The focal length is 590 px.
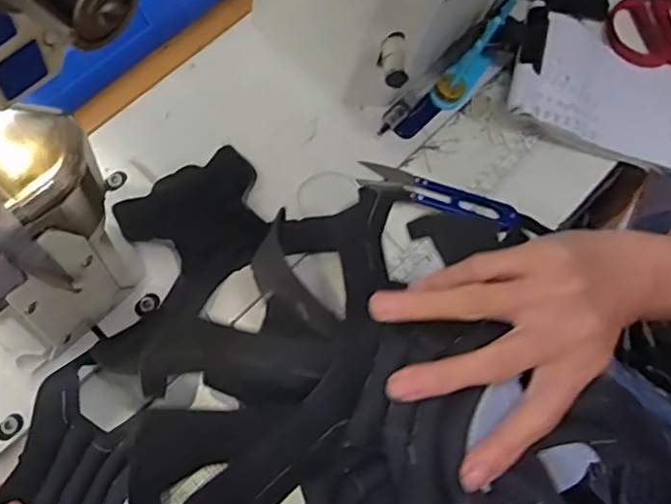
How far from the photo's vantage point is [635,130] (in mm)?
513

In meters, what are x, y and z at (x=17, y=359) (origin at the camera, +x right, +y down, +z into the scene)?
(-0.200, 0.068, 0.345)

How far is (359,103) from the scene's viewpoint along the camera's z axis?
484 millimetres

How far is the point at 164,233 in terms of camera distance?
1.292ft

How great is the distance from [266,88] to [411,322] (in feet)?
0.842

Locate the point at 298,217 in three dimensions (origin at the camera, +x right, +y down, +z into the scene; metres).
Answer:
(-0.028, -0.026, 0.433)

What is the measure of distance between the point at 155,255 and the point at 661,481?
56.5cm

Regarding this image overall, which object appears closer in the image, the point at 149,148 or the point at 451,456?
the point at 451,456

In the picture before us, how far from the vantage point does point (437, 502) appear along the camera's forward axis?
0.842 feet

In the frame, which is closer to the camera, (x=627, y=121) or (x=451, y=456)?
(x=451, y=456)

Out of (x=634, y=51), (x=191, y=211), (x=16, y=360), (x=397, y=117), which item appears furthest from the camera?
(x=634, y=51)

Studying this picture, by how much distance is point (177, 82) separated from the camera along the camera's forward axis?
459mm

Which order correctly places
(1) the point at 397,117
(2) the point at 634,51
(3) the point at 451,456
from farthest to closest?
(2) the point at 634,51
(1) the point at 397,117
(3) the point at 451,456

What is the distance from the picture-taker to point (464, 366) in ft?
0.888

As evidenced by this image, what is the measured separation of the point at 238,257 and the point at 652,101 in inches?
14.54

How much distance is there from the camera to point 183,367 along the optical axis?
281 millimetres

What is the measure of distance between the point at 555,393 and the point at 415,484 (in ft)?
0.241

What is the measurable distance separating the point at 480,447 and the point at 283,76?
32.2cm

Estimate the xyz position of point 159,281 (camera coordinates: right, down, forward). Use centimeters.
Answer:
(-12.1, 2.0, 39.2)

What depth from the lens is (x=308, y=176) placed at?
45.1 cm

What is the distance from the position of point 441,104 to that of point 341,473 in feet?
1.070

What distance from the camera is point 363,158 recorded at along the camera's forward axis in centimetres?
46.8

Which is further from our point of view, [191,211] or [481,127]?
[481,127]
